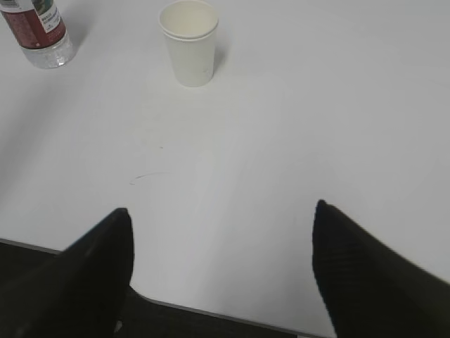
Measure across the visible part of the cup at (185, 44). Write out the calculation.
Real size: about 6.0 cm
Endpoints: (168, 49), (215, 36)
Size in the image = sqrt((215 - 168)^2 + (49 - 36)^2) = 49 px
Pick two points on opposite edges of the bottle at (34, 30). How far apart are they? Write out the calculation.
Real size: about 6.2 cm
Endpoints: (17, 39), (61, 17)
Size in the image = sqrt((61 - 17)^2 + (39 - 17)^2) = 49 px
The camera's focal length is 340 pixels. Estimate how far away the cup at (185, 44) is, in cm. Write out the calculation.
Distance from the camera = focal length * real size / size in the image = 340 * 6.0 / 49 = 41.6 cm
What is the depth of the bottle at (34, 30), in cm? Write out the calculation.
Distance from the camera = focal length * real size / size in the image = 340 * 6.2 / 49 = 43.0 cm
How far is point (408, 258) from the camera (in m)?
0.349
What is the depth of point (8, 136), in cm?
42.2
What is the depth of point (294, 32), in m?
0.541
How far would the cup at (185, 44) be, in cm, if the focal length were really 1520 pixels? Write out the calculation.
Distance from the camera = focal length * real size / size in the image = 1520 * 6.0 / 49 = 186.1 cm
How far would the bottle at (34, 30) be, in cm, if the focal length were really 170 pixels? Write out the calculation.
Distance from the camera = focal length * real size / size in the image = 170 * 6.2 / 49 = 21.5 cm
